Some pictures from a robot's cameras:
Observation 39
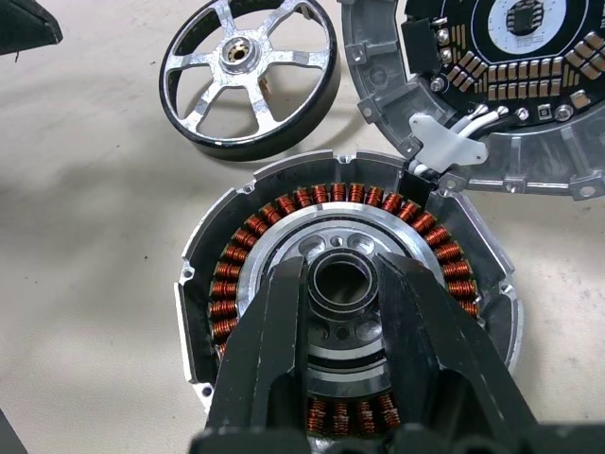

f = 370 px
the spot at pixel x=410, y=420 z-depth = 7.2 cm
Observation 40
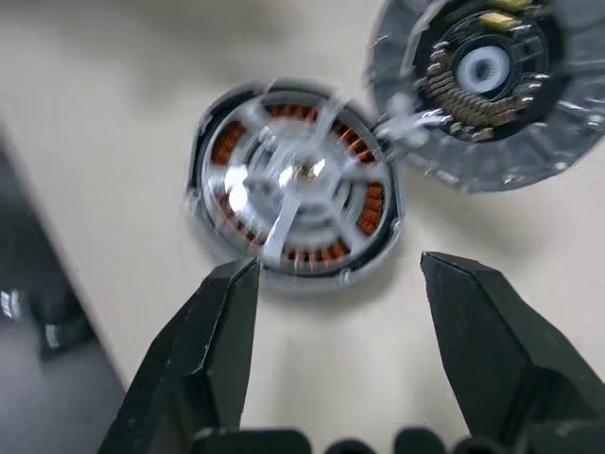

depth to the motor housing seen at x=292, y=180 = 15.4 cm
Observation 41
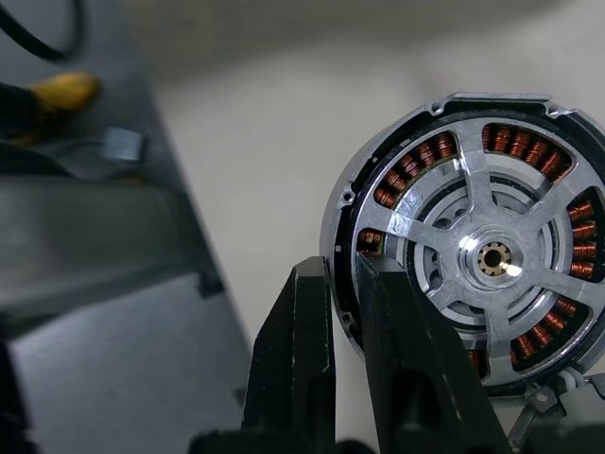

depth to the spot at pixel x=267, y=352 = 6.6 cm
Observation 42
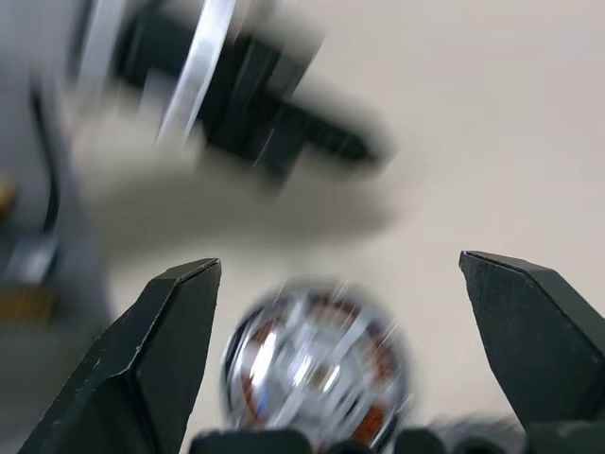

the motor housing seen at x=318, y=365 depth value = 20.0 cm
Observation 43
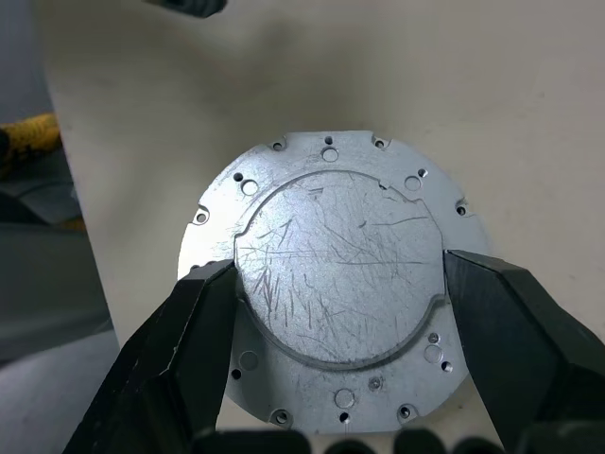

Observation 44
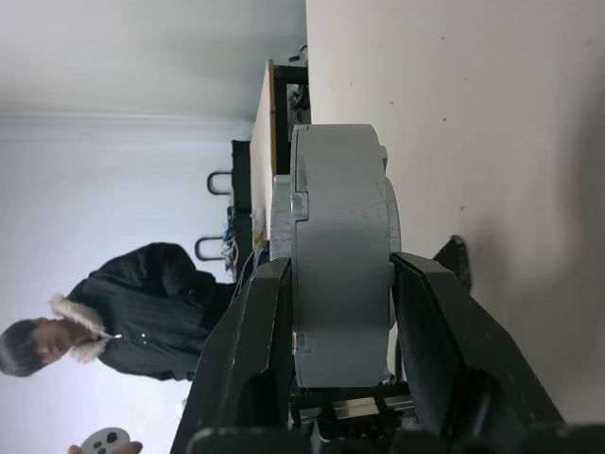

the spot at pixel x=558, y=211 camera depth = 16.2 cm
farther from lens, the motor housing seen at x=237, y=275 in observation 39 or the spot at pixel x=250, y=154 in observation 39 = The spot at pixel x=250, y=154 in observation 39
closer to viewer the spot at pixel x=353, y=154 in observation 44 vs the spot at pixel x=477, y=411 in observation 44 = The spot at pixel x=477, y=411 in observation 44
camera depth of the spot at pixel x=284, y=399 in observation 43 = 9.2 cm
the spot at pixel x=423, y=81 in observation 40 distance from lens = 15.2 cm
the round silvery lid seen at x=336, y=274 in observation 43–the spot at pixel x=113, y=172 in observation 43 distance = 10.4 cm
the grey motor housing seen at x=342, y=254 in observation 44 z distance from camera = 9.3 cm
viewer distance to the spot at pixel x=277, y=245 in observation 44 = 10.1 cm
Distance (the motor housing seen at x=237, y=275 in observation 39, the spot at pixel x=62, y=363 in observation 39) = 7.0 cm
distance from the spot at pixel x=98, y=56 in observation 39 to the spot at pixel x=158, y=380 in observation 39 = 18.9 cm
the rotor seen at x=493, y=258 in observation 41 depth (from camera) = 9.7 cm
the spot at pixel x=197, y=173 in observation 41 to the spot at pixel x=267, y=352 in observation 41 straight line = 10.2 cm
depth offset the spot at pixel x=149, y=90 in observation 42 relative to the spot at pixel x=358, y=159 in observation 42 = -5.0 cm
